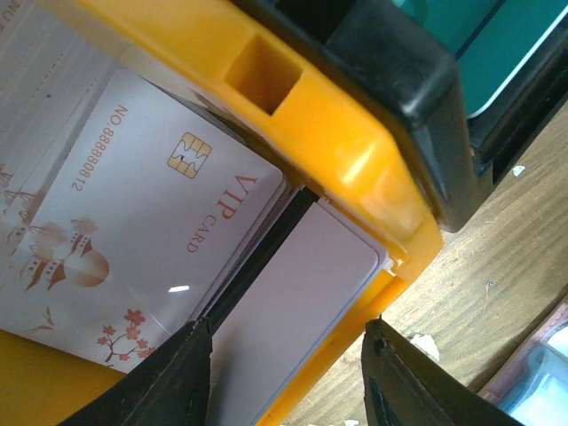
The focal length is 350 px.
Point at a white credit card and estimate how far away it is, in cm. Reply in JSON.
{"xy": [156, 195], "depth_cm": 10.1}
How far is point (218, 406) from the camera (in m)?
0.086
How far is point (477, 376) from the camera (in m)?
0.135
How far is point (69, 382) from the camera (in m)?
0.108
